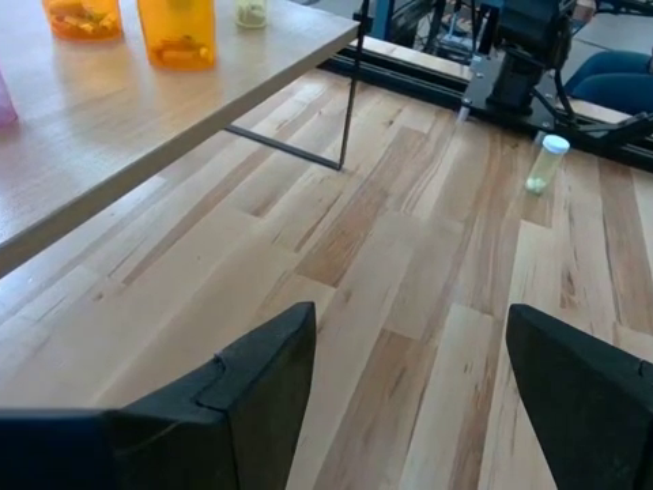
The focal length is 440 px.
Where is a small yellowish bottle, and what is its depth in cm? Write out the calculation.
Position in the image: (557, 144)
Edge pixels: (529, 191), (560, 137)
Size in the image = sqrt((560 - 529)**2 + (191 - 137)**2) = 62 px
Physical size ~ 6.6 cm
Depth = focal length * physical size / size in the image = 440 * 6.6 / 62 = 46.8 cm
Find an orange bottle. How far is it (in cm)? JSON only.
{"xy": [176, 19], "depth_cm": 23.8}
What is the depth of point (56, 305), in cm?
29.6
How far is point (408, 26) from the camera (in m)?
2.155
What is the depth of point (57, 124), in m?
0.197
